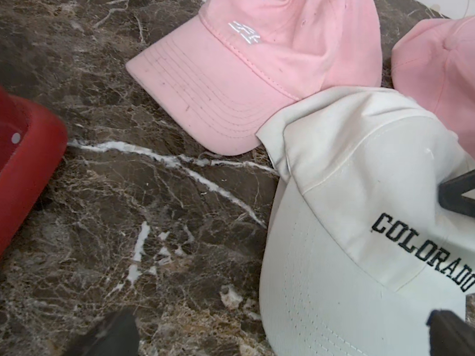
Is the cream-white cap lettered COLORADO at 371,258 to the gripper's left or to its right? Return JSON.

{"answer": "right"}

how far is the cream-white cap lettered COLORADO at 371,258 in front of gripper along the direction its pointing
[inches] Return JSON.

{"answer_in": 3.5}

